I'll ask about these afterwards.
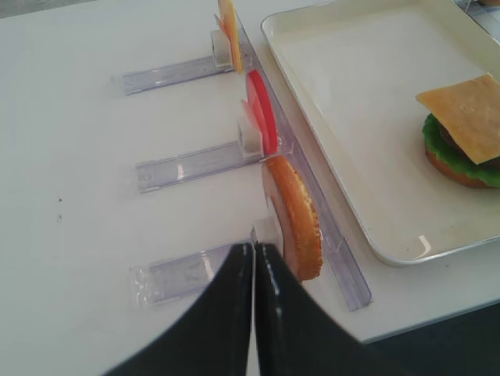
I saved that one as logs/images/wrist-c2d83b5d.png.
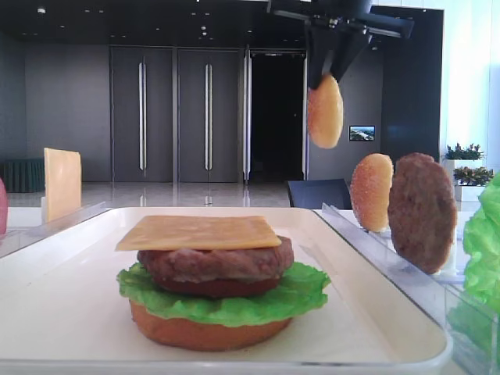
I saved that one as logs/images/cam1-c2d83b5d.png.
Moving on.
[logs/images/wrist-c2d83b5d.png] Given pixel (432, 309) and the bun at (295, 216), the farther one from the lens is pixel (432, 309).
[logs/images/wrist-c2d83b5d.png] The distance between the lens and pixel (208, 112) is 445 mm.
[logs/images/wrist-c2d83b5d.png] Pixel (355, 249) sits 348 mm from the camera.
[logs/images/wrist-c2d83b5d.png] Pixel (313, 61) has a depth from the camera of 496 mm.
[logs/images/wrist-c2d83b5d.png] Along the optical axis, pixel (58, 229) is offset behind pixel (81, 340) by 57 mm.
